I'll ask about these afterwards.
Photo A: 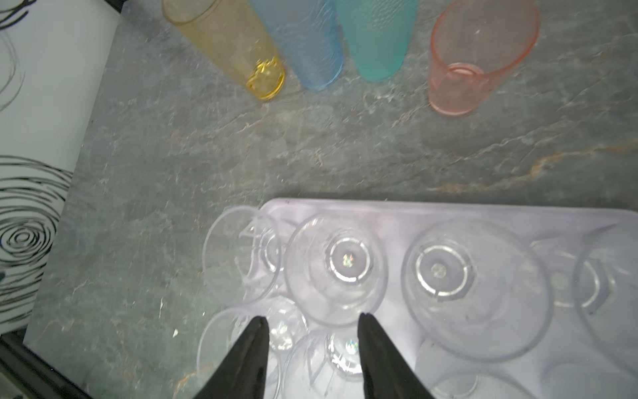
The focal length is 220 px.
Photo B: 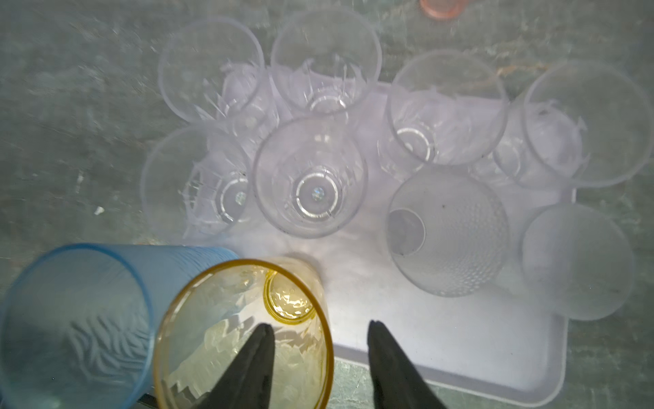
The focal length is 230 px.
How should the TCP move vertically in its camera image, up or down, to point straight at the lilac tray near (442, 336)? To point right at the lilac tray near (442, 336), the image-frame shift for the gripper is down.
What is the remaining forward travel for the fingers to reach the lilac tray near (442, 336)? Looking down the gripper's axis, the fingertips are behind the lilac tray near (442, 336) by 84 mm.
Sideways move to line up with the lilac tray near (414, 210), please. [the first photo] In the left-right direction, the lilac tray near (414, 210) is displaced from the claw by 114 mm right.
